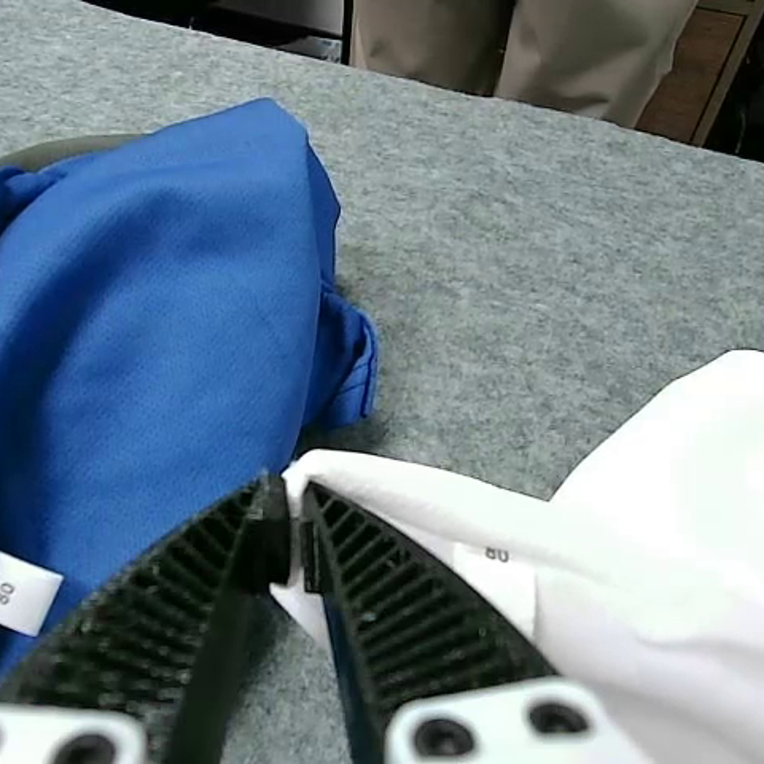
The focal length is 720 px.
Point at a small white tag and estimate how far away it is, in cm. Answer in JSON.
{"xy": [15, 596], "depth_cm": 16.5}
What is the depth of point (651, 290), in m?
0.273
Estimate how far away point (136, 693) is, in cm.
8.1
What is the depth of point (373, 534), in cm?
11.3
